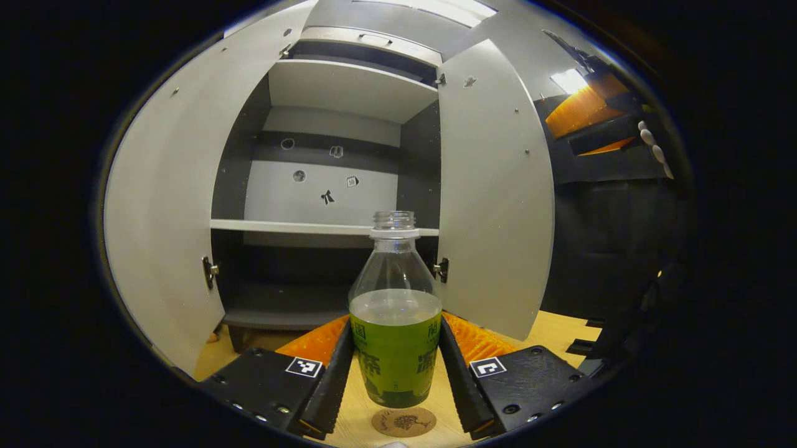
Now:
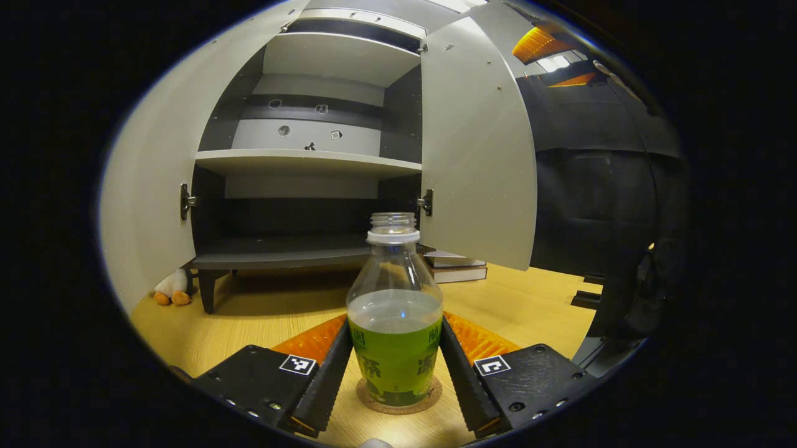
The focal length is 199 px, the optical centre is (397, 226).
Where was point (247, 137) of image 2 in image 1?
[262, 183]
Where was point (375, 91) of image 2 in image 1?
[390, 128]
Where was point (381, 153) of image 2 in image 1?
[398, 204]
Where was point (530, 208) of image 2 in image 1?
[538, 294]
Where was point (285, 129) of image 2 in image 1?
[300, 175]
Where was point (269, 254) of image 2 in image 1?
[292, 312]
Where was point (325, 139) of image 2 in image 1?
[342, 187]
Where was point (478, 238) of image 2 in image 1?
[487, 310]
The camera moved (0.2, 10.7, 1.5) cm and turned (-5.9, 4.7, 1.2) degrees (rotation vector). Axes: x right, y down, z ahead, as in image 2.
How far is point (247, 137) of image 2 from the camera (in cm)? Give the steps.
Same point in image 1: (262, 183)
Lens distortion: too large to triangulate
Estimated depth ≈ 38.6 cm
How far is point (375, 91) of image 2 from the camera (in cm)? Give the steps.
Same point in image 1: (390, 128)
Lens distortion: too large to triangulate
Estimated depth ≈ 57.1 cm
